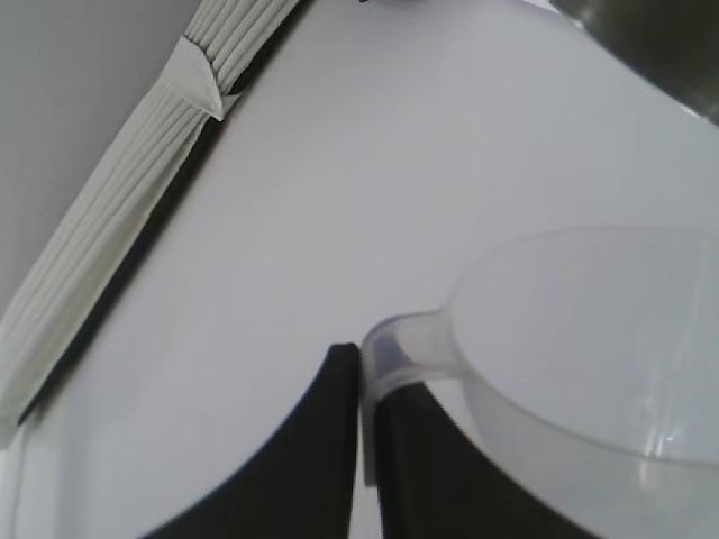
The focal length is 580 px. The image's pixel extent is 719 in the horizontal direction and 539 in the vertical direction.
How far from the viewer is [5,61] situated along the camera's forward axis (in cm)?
80.9

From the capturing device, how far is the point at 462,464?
7.8cm

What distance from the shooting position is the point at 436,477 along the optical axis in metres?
0.074

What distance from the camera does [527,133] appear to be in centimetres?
53.9

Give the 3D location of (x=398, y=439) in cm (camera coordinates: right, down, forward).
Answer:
(0.5, 2.7, 8.5)

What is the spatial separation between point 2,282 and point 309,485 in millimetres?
1069

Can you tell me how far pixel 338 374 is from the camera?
0.105m

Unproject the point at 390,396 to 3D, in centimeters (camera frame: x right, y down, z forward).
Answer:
(0.4, 2.4, 9.8)

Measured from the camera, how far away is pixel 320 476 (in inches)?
2.93

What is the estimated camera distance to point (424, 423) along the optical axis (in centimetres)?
8.9

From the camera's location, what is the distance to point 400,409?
9.3cm

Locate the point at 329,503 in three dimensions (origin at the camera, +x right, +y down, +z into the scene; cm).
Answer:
(-0.4, 2.9, 6.8)

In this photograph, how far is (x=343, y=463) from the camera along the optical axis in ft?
0.265
